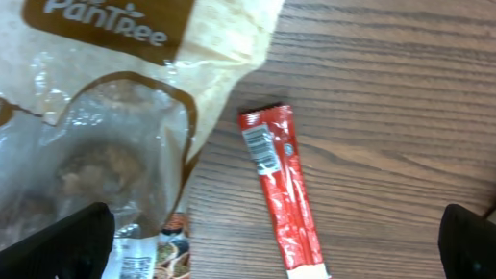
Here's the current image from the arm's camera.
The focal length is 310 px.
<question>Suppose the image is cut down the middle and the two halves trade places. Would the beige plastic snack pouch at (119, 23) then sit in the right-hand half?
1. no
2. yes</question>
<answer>2</answer>
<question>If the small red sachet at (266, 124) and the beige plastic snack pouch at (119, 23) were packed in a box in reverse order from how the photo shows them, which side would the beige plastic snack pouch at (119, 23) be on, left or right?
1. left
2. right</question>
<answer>2</answer>
